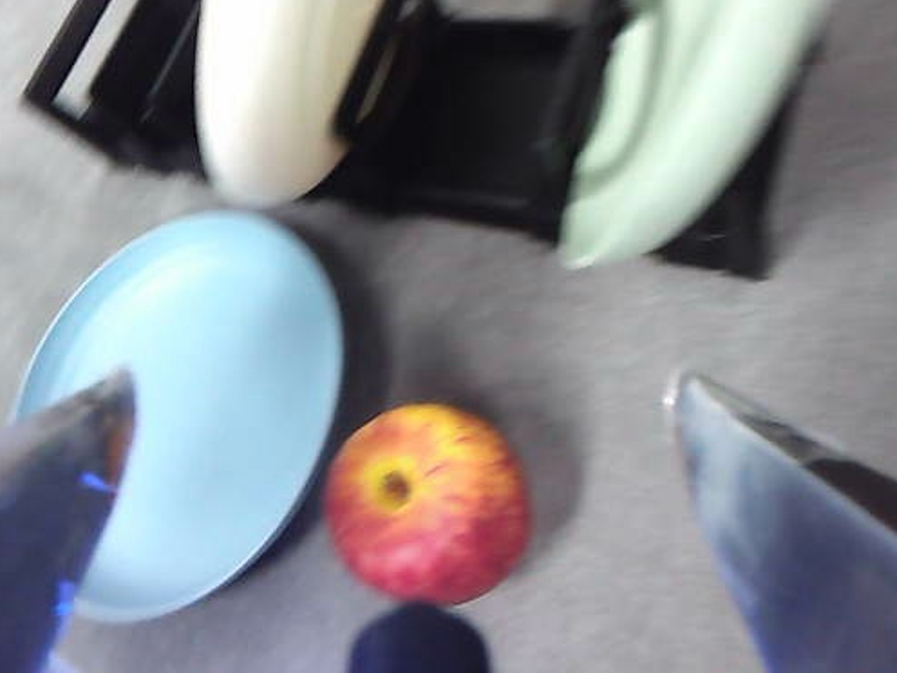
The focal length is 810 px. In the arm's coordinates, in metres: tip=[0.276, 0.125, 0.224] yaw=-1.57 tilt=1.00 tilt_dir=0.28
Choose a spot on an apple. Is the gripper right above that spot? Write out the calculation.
Apple: pixel (427, 500)
Going straight down, the gripper lands at: (626, 600)
Error right in the image ≈ -0.052 m
Error up in the image ≈ 0.024 m
Image right, in the arm's axes = (cos(yaw), sin(yaw)) = (cos(-1.57), sin(-1.57)) = (0.001, -1.000)
Image up, in the arm's axes = (-sin(yaw), cos(yaw)) = (1.000, 0.001)
Move = error right × image right + error up × image up = -0.052 × (0.001, -1.000) + 0.024 × (1.000, 0.001) = (0.024, 0.052) m
Target = tip + move = (0.276, 0.125) + (0.024, 0.052) = (0.300, 0.177) m
Length of the move = √(0.024² + 0.052²) = 0.057 m
Lined up (within 0.02 m)? 0.057 ≥ 0.02, so no
